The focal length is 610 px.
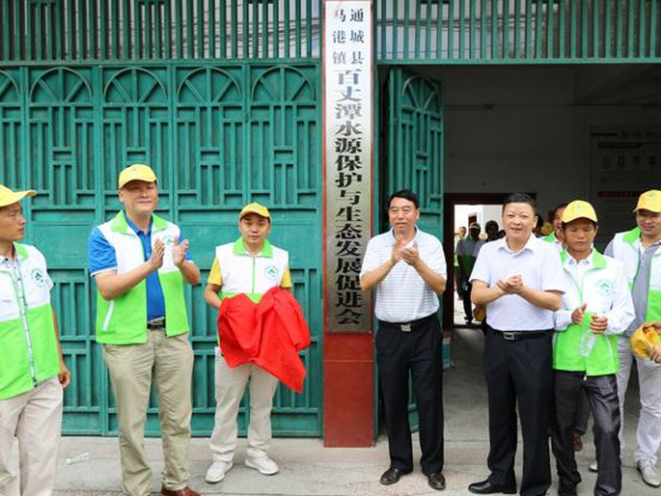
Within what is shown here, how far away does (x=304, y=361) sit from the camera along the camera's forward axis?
185 inches

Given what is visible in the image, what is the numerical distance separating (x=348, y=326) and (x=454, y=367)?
10.5 ft

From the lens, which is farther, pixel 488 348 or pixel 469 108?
pixel 469 108

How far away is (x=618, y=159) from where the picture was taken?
27.4 feet

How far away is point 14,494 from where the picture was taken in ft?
9.71

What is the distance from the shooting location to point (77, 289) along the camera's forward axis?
4.74 metres

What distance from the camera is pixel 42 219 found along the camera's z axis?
473 centimetres

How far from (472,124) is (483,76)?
0.69 m

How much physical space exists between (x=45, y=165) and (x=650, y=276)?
4.44 m

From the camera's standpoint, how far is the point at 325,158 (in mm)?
4395

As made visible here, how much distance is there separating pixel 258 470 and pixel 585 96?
6648mm

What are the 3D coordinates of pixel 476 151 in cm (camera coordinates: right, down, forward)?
(209, -139, 873)

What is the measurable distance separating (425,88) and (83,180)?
2.77m

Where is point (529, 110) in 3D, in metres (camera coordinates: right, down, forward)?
(2.80, -1.94, 8.56)

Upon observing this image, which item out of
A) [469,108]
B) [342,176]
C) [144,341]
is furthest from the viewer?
[469,108]

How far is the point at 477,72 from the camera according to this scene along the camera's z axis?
8181 millimetres

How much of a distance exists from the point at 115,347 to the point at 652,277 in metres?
3.35

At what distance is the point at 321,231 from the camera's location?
4614 millimetres

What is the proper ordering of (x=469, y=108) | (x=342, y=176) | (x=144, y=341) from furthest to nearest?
1. (x=469, y=108)
2. (x=342, y=176)
3. (x=144, y=341)

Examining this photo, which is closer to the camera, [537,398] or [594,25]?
[537,398]

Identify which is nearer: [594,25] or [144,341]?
[144,341]

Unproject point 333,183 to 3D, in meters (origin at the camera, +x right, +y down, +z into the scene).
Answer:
(0.02, -0.46, 4.40)

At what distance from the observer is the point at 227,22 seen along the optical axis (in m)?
4.68
